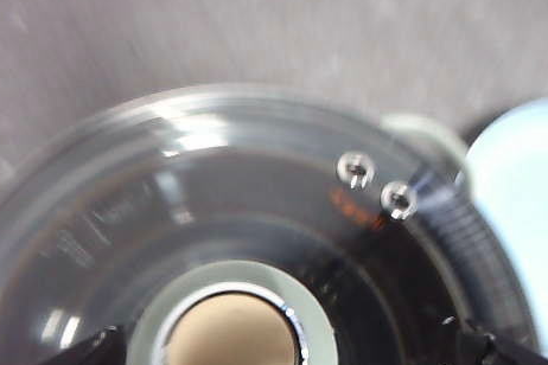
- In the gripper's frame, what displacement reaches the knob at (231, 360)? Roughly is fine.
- The hand-frame displacement from the fingertips to the knob at (231, 360) is 2 cm to the left, 2 cm down and 2 cm forward.
